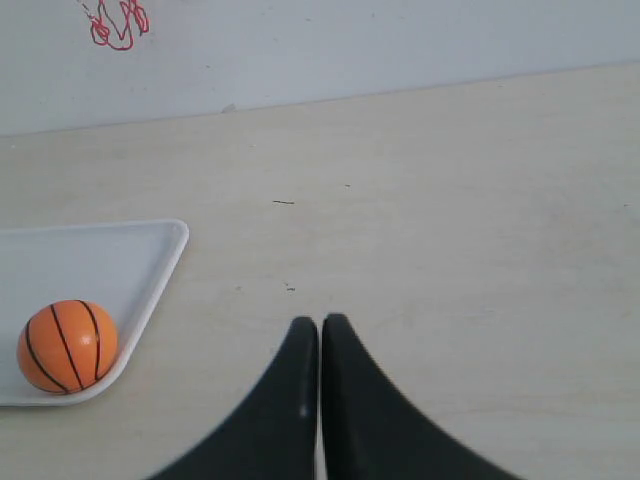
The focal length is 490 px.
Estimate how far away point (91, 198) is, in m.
0.548
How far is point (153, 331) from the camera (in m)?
0.369
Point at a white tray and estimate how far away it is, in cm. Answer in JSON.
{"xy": [121, 251], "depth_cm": 45.4}
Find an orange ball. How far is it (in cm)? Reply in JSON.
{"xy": [66, 346], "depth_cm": 31.1}
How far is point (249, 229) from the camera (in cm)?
45.8
